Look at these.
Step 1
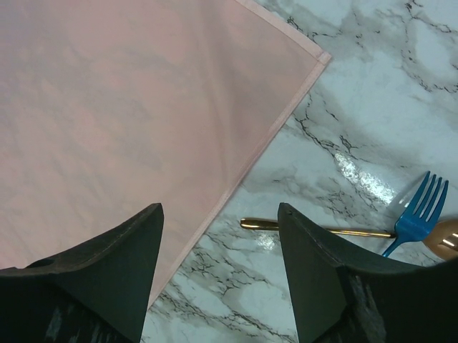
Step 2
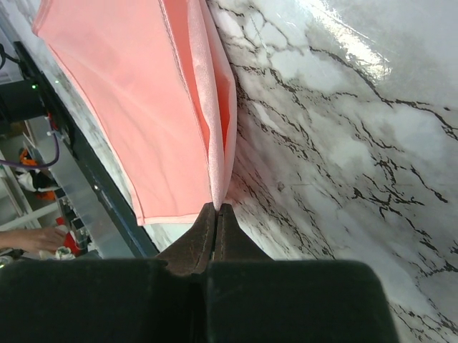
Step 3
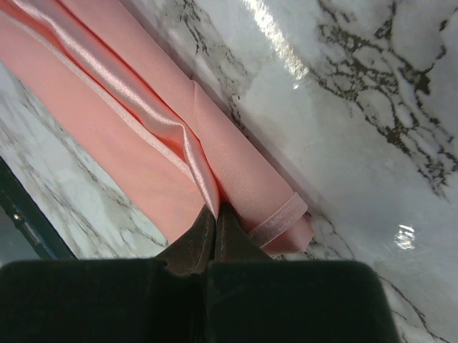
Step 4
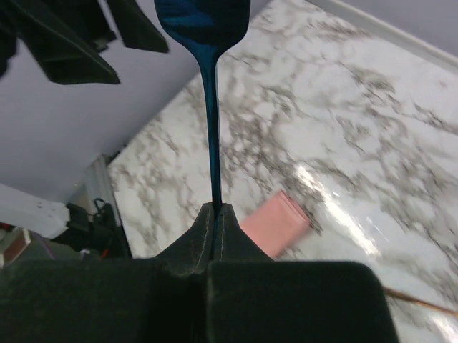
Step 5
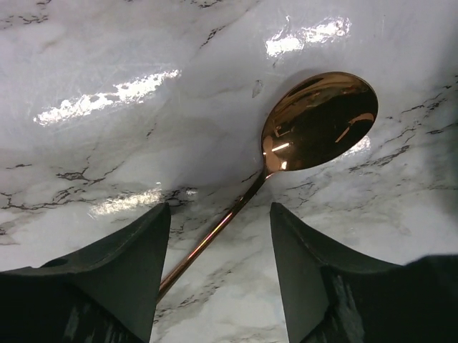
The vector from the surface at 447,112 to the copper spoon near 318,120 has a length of 7.1 centimetres.
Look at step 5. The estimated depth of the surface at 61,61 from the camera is 12.2 centimetres.
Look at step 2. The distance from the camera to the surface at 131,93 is 23.6 centimetres.
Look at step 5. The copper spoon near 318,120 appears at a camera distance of 11.0 centimetres.
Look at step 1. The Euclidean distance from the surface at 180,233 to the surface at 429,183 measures 23.2 centimetres.
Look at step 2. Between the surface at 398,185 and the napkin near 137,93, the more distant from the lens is the napkin near 137,93.
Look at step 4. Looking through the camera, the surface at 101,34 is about 30.4 centimetres away.
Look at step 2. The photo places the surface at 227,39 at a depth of 13.7 centimetres.
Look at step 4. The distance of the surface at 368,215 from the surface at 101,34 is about 43.5 centimetres.
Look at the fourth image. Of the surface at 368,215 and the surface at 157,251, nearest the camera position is the surface at 368,215.
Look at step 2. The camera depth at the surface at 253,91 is 13.9 centimetres.
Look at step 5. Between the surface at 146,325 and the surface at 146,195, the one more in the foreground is the surface at 146,325.
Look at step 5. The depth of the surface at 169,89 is 12.7 centimetres.
